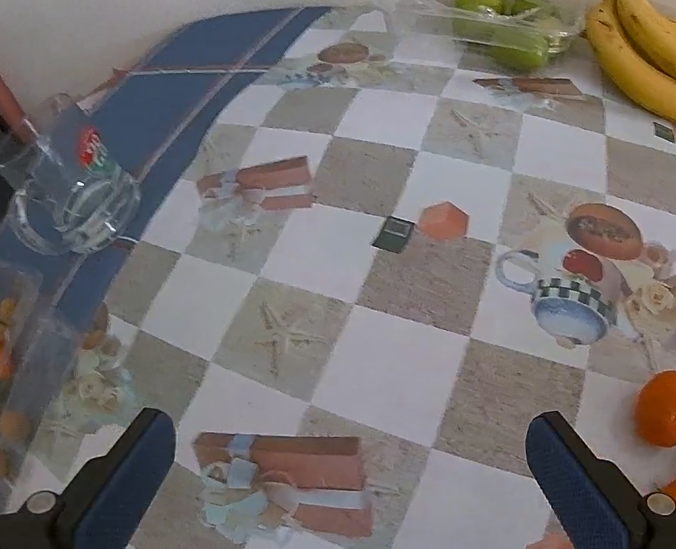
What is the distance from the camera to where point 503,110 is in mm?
293

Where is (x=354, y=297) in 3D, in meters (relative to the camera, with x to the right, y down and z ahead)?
(0.009, 0.013, 0.242)

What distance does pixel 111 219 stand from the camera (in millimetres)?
310

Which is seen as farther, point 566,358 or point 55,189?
point 55,189

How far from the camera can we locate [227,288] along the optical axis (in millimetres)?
264

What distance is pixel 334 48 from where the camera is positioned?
0.395m

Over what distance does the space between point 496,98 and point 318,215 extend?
173 millimetres

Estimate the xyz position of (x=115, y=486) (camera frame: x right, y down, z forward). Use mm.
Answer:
(-47, 43, 72)

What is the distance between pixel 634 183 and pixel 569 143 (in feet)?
0.183

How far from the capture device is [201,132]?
363 mm

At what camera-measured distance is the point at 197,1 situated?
0.528 m

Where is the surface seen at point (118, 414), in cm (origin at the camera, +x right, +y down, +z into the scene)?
(-13.9, 8.7, 23.3)

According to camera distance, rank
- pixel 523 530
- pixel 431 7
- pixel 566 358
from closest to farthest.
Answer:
pixel 523 530, pixel 566 358, pixel 431 7

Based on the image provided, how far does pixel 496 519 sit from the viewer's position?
0.163 metres

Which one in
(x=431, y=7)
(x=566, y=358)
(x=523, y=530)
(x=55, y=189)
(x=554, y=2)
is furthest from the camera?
(x=554, y=2)

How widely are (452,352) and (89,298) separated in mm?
264

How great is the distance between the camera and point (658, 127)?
0.849ft

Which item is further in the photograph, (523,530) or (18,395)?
(18,395)

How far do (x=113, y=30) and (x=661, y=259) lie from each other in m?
0.883

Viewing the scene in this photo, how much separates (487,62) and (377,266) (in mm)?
238

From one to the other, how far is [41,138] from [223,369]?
0.208m

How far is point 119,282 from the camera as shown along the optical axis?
28.9cm

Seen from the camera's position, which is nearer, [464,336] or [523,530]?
[523,530]
